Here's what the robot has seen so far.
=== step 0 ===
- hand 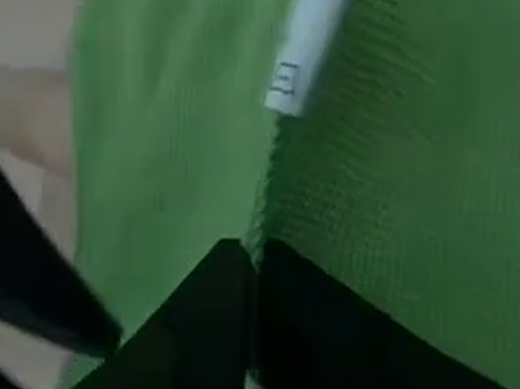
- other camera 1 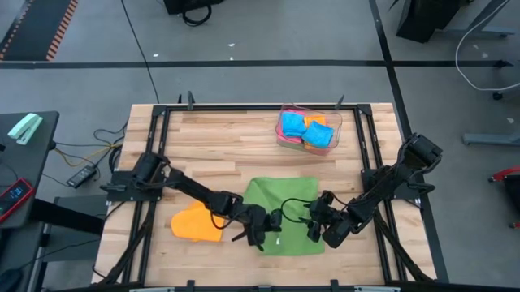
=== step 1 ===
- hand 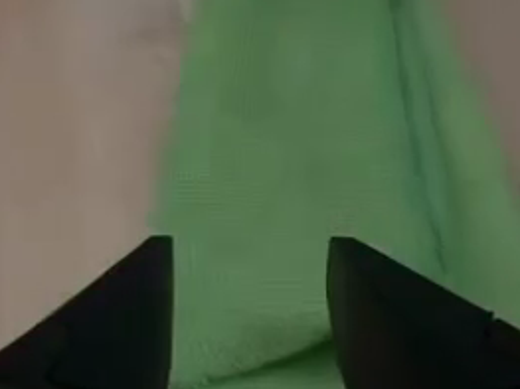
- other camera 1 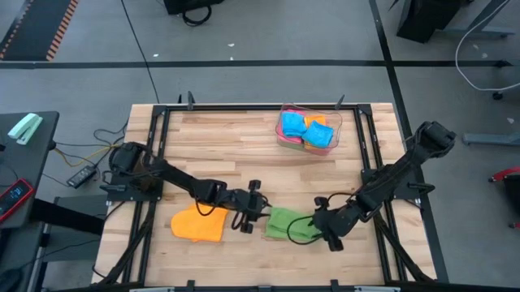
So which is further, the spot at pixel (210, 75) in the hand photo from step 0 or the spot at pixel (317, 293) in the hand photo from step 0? spot at pixel (210, 75) in the hand photo from step 0
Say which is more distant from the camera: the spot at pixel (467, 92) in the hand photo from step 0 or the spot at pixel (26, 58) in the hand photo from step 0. spot at pixel (26, 58) in the hand photo from step 0
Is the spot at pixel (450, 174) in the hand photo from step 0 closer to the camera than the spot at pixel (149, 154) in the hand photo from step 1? Yes
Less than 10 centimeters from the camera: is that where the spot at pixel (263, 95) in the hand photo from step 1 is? No
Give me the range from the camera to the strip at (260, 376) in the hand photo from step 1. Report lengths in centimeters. 17.5
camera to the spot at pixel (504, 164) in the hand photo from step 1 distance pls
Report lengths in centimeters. 21.9
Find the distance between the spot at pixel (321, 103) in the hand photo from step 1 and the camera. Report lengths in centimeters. 22.9
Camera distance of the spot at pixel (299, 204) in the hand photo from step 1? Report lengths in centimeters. 20.4
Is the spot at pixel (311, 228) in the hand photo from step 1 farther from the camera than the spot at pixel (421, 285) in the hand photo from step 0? Yes
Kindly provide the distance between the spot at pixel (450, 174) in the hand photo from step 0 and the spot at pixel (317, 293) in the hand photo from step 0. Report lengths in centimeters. 7.5
